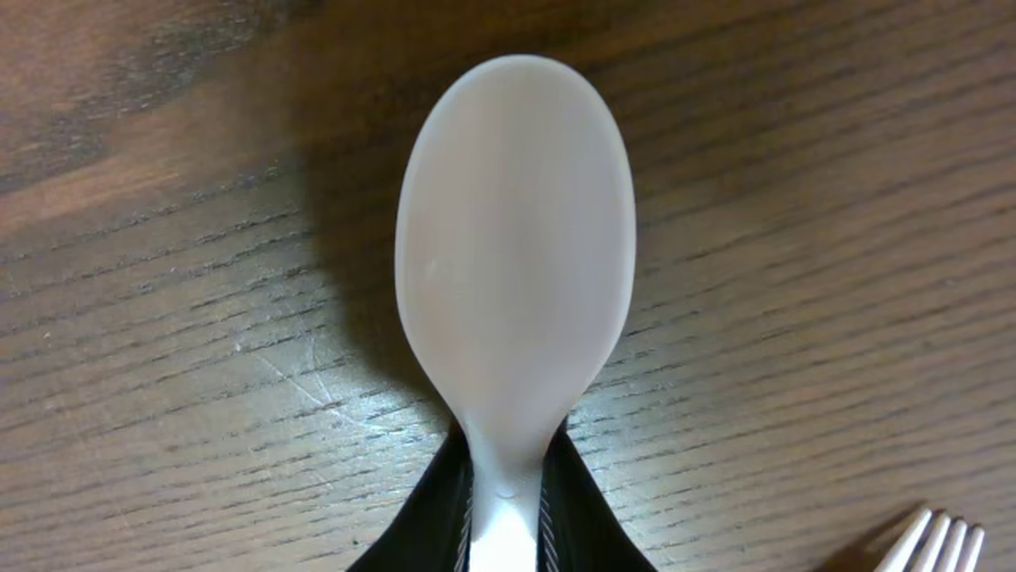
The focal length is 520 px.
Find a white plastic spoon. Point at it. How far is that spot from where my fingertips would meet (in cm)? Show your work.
Where the fingertips would meet: at (502, 473), depth ≈ 9.5 cm
White plastic spoon: at (516, 204), depth ≈ 7.2 cm
Forward = object depth - fingertip depth = 7.2 - 9.5 = -2.3 cm
Right of the fingertips ≈ 0.2 cm
Down from the fingertips ≈ -4.6 cm
Total distance = √(forward² + right² + down²) = √((-2.3)² + 0.2² + (-4.6)²) = 5.1 cm
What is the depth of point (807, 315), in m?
0.084
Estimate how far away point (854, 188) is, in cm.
7.5
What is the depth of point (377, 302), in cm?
8.2
